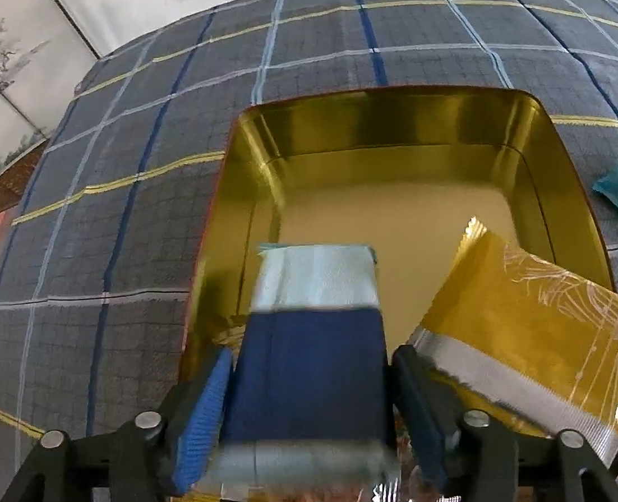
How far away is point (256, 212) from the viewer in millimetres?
206

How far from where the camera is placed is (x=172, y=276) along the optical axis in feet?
0.681

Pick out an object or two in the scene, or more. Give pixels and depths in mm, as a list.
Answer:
- open gold tin [393, 118]: 187 mm
- yellow packet [550, 326]: 89 mm

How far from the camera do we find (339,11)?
1.069ft

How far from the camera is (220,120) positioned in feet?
0.883

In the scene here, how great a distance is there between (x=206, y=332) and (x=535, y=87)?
0.965 ft

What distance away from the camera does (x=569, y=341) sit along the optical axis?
84mm

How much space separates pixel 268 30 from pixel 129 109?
181mm

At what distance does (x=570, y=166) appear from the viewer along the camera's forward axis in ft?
0.412

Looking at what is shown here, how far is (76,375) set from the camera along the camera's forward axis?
0.193 meters

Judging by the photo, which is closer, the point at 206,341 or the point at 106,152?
the point at 206,341

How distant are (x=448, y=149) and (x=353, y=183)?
0.066 m

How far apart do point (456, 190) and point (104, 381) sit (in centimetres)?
25.1

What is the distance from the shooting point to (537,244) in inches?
6.39

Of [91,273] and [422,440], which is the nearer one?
[422,440]

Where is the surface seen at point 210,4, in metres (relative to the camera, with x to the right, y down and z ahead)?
(-0.283, -0.709, 0.779)

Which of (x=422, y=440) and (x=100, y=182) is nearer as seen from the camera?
(x=422, y=440)

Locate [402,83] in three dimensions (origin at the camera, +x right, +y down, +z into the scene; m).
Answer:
(0.073, -0.132, 0.242)
